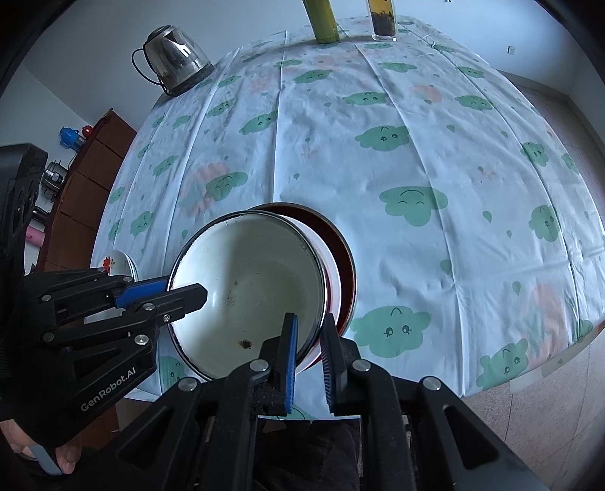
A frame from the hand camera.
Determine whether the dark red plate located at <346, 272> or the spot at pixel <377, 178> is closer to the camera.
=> The dark red plate located at <346, 272> is closer to the camera.
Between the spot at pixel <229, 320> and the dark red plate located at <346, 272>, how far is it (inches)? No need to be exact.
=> Around 4 inches.
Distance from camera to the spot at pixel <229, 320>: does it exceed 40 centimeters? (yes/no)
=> No.
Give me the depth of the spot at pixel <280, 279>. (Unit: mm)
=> Somewhere near 163 millimeters.
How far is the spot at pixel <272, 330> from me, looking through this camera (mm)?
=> Looks like 159 millimeters.
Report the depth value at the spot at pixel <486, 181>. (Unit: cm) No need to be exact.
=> I'd say 19 centimeters.
